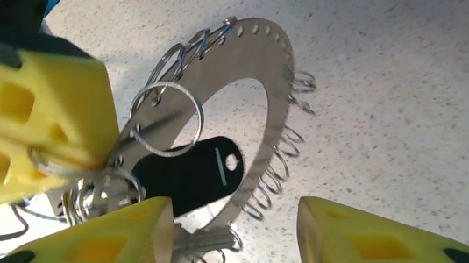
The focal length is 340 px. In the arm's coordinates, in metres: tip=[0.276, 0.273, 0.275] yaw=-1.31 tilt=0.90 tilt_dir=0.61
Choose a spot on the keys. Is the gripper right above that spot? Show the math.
Keys: pixel (189, 175)
Where the gripper would land: (349, 215)
Offset right in the image ≈ -0.025 m
Offset up in the image ≈ 0.014 m
Image right, in the arm's axes = (cos(yaw), sin(yaw)) = (cos(-1.31), sin(-1.31)) = (0.258, -0.966)
Image up, in the arm's axes = (-sin(yaw), cos(yaw)) = (0.966, 0.258)
Move = offset right * image right + offset up * image up = -0.025 * (0.258, -0.966) + 0.014 * (0.966, 0.258) = (0.007, 0.028) m
Goal = tip + move = (0.276, 0.273) + (0.007, 0.028) = (0.283, 0.301) m
Distance to move = sqrt(0.007^2 + 0.028^2) = 0.029 m
Lined up (within 0.02 m)? 0.029 >= 0.02, so no
